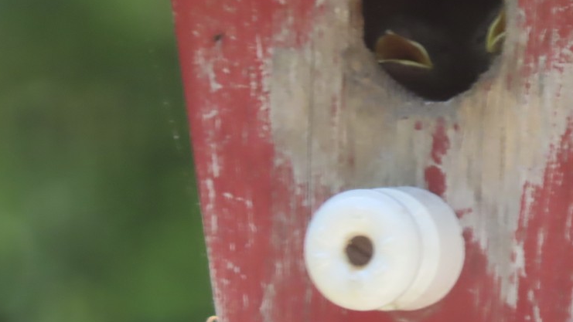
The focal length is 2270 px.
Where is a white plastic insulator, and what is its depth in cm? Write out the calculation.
Pixel: (395, 249)
Edge pixels: (304, 252), (463, 246)
Span in pixels = √((463 − 304)² + (252 − 246)²) = 159 px
Physical span ≈ 4.5 cm
Distance = focal length × physical span ÷ span in pixels = 2270 × 4.5 ÷ 159 = 64.2 cm
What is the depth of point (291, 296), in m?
0.695
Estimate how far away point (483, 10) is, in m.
0.824
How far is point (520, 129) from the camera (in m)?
0.647
